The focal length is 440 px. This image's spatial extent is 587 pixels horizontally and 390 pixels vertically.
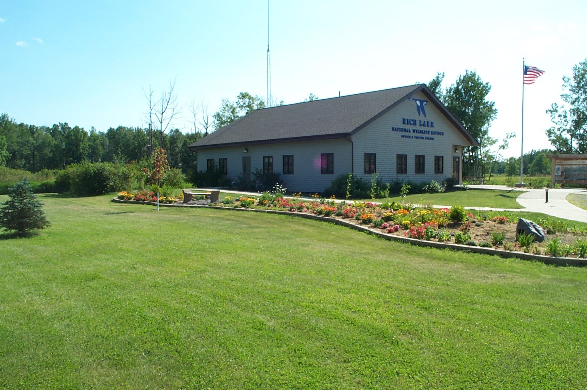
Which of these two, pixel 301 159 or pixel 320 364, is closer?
pixel 320 364

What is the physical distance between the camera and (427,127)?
28.3m

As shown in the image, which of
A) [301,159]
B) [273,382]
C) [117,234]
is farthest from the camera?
[301,159]

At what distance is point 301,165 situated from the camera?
25.8m

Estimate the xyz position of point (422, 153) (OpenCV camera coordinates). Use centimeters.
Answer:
(830, -270, 2828)

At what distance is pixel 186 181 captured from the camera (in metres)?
31.2

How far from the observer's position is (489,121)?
52344 millimetres

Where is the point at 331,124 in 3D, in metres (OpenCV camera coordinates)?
(2.14, -4.04, 24.98)

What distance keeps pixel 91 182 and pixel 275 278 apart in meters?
21.3

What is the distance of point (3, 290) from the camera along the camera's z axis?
5.76m

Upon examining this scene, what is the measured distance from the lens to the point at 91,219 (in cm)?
1289

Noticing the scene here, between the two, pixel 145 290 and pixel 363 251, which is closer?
pixel 145 290

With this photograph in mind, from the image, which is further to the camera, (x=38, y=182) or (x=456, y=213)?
(x=38, y=182)

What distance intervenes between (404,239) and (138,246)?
5628mm

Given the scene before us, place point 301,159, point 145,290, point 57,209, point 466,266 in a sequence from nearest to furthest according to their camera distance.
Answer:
point 145,290
point 466,266
point 57,209
point 301,159

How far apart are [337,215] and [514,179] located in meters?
34.5

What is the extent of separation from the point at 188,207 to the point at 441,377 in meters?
14.4

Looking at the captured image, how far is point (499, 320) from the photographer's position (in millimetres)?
4934

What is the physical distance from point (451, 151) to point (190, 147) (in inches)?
764

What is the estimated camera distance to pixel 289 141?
82.8ft

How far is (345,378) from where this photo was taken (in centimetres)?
371

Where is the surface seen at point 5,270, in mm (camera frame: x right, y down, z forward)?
(-4441, 1160, 6758)

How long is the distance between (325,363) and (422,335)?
1186mm
